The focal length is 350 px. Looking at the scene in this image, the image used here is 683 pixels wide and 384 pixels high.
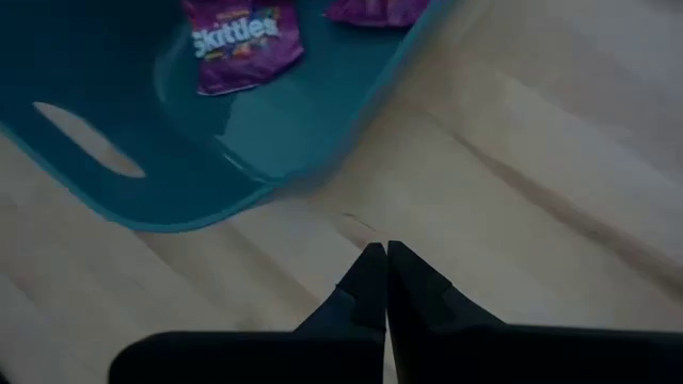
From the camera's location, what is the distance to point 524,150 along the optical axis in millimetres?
196

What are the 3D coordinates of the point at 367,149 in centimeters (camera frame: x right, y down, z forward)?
(1.4, -2.7, 21.3)

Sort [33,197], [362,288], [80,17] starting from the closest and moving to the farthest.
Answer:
[362,288], [80,17], [33,197]

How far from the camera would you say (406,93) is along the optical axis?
211mm

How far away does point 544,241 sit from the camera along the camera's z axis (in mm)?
191

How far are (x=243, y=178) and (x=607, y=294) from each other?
21.9 centimetres

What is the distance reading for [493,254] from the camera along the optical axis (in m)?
0.196

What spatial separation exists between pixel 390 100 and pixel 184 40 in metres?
0.154

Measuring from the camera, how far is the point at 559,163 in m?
0.192

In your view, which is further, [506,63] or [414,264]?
[506,63]

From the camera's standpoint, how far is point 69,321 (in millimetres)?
245

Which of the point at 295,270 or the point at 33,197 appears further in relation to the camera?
the point at 33,197

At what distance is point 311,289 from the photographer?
0.702 ft

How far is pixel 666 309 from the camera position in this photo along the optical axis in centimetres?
17.8

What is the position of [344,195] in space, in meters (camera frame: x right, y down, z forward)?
(0.000, 0.001, 0.214)

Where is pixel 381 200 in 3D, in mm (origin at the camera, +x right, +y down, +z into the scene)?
(22, 3, 209)

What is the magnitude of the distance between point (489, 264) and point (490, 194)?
3.9 centimetres

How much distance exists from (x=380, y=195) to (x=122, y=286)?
19.0 cm

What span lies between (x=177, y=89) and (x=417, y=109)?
166mm

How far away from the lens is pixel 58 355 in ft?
0.802

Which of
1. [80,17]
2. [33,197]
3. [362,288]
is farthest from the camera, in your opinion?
[33,197]

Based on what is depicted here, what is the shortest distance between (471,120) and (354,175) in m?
0.076
